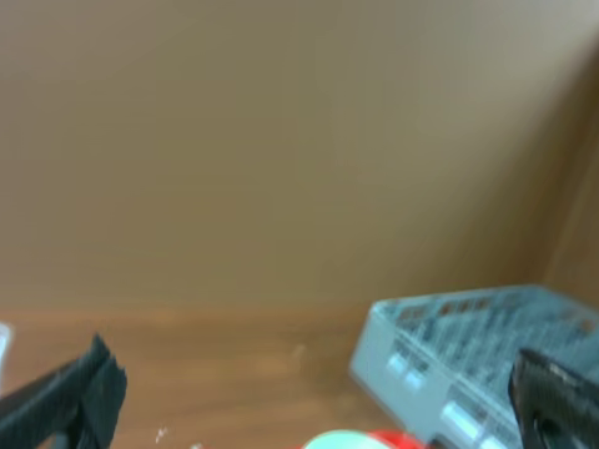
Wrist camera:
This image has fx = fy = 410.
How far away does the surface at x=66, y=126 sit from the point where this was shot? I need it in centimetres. Looks like 52.2 cm.
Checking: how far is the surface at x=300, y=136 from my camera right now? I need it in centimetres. Its depth is about 64.6 cm.
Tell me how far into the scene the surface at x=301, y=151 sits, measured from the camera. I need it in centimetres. Close to 65.5 cm.
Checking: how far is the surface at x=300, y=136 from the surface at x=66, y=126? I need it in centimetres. Close to 32.1 cm.
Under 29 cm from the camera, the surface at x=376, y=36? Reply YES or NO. NO
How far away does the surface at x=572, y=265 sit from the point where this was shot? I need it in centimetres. Approximately 94.1 cm.
